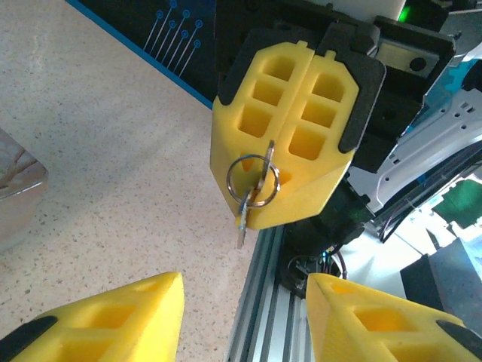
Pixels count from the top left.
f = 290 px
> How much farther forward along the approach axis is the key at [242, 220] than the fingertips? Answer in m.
0.010 m
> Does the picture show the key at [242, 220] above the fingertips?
yes
